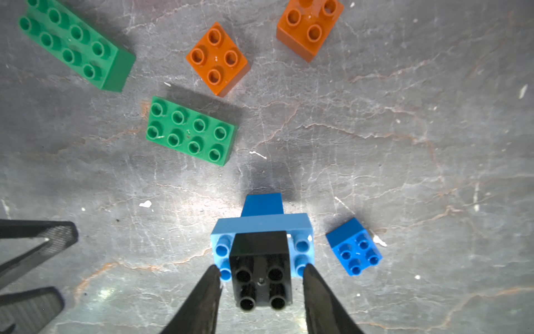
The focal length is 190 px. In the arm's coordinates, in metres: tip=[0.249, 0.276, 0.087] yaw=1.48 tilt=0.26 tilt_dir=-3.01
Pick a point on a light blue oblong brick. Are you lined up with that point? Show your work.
Light blue oblong brick: at (261, 225)
Going straight down, the gripper lands at: (262, 272)
Error right in the picture ≈ -0.003 m
Error up in the picture ≈ 0.010 m
Picture right, in the arm's axes = (cos(yaw), sin(yaw)) = (cos(1.48), sin(1.48)) = (0.091, 0.996)
Picture up, in the arm's axes = (-sin(yaw), cos(yaw)) = (-0.996, 0.091)
Move = error right · picture right + error up · picture up = -0.003 · (0.091, 0.996) + 0.010 · (-0.996, 0.091) = (-0.010, -0.002) m
Target = tip + move = (0.249, 0.276) + (-0.010, -0.002) = (0.239, 0.274) m
Distance to move = √((-0.010)² + (-0.002)²) = 0.010 m
Lined up (within 0.02 m)? 0.010 < 0.02, so yes
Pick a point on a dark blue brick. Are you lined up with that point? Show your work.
Dark blue brick: at (261, 203)
Going straight down, the gripper lands at: (262, 272)
Error right in the picture ≈ -0.005 m
Error up in the picture ≈ 0.010 m
Picture right, in the arm's axes = (cos(yaw), sin(yaw)) = (cos(1.48), sin(1.48)) = (0.091, 0.996)
Picture up, in the arm's axes = (-sin(yaw), cos(yaw)) = (-0.996, 0.091)
Move = error right · picture right + error up · picture up = -0.005 · (0.091, 0.996) + 0.010 · (-0.996, 0.091) = (-0.010, -0.004) m
Target = tip + move = (0.249, 0.276) + (-0.010, -0.004) = (0.239, 0.272) m
Distance to move = √((-0.010)² + (-0.004)²) = 0.011 m
Lined up (within 0.02 m)? 0.011 < 0.02, so yes
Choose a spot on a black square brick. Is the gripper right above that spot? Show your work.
Black square brick: at (261, 289)
Going straight down, the gripper lands at: (262, 272)
Error right in the picture ≈ 0.000 m
Error up in the picture ≈ -0.010 m
Picture right, in the arm's axes = (cos(yaw), sin(yaw)) = (cos(1.48), sin(1.48)) = (0.091, 0.996)
Picture up, in the arm's axes = (-sin(yaw), cos(yaw)) = (-0.996, 0.091)
Move = error right · picture right + error up · picture up = 0.000 · (0.091, 0.996) + (-0.010) · (-0.996, 0.091) = (0.010, -0.001) m
Target = tip + move = (0.249, 0.276) + (0.010, -0.001) = (0.259, 0.275) m
Distance to move = √(0.010² + (-0.001)²) = 0.010 m
Lined up (within 0.02 m)? 0.010 < 0.02, so yes
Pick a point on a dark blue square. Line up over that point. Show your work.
Dark blue square: at (354, 250)
Going straight down, the gripper lands at: (262, 272)
Error right in the picture ≈ 0.074 m
Error up in the picture ≈ -0.027 m, ignoring height (the point only appears above the landing spot because of the viewpoint)
Picture right, in the arm's axes = (cos(yaw), sin(yaw)) = (cos(1.48), sin(1.48)) = (0.091, 0.996)
Picture up, in the arm's axes = (-sin(yaw), cos(yaw)) = (-0.996, 0.091)
Move = error right · picture right + error up · picture up = 0.074 · (0.091, 0.996) + (-0.027) · (-0.996, 0.091) = (0.034, 0.071) m
Target = tip + move = (0.249, 0.276) + (0.034, 0.071) = (0.283, 0.347) m
Distance to move = √(0.034² + 0.071²) = 0.079 m
Lined up before the move (within 0.02 m)? 0.079 ≥ 0.02, so no
